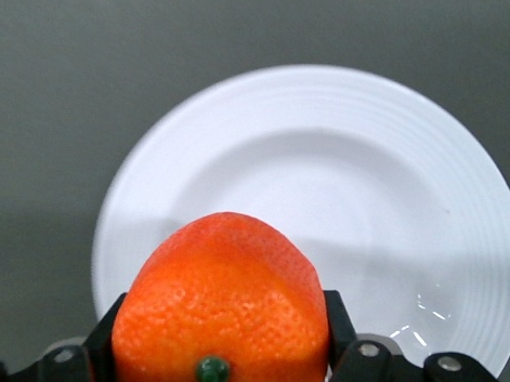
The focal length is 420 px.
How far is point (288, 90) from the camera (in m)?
0.208
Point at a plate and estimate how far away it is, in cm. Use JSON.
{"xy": [363, 175], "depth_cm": 22.7}
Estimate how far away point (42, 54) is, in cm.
24.1
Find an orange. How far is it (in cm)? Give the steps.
Position in the image: (222, 316)
Opposite edges: (116, 318), (327, 318)
Apparent span = 327 - 116 = 211 px
Real span ≈ 6.3 cm
Distance from the camera = focal length × real span / apparent span = 420 × 6.3 / 211 = 12.5 cm
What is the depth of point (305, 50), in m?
0.231
